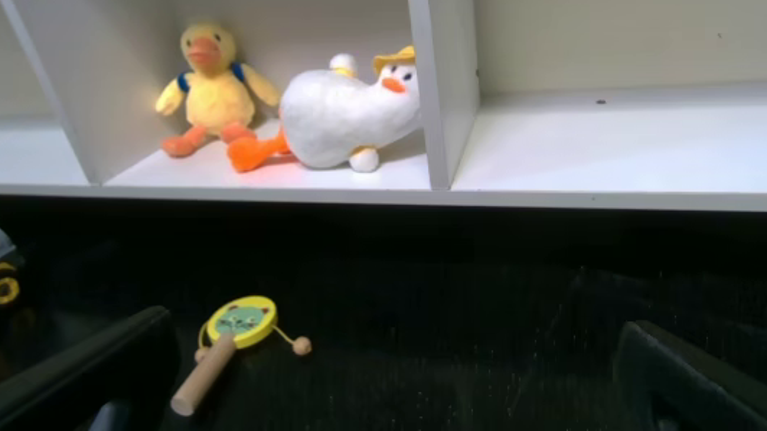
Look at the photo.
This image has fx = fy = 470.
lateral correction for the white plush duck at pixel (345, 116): Left.
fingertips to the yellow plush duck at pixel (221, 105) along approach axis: 36 centimeters.
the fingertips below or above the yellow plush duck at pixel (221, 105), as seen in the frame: Below.
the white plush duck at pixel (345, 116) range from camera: 35 centimeters.
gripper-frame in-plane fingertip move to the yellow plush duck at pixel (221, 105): 18 centimeters to the left; 8 centimeters down.
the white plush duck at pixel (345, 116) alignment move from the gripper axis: 5 centimeters to the left; 5 centimeters down.
